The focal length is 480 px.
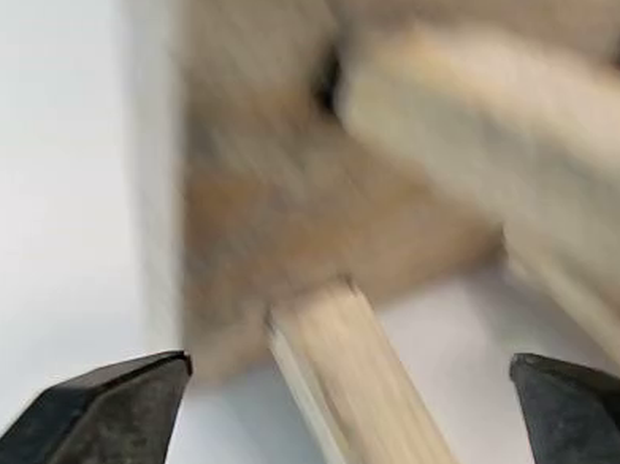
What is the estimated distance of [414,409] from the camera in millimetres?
155

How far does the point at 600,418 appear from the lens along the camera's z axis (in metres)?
0.062

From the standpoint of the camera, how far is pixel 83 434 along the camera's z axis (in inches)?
2.39

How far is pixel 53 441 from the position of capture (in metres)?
0.058

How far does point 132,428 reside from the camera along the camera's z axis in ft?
0.238

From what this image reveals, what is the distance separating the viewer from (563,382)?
0.237ft
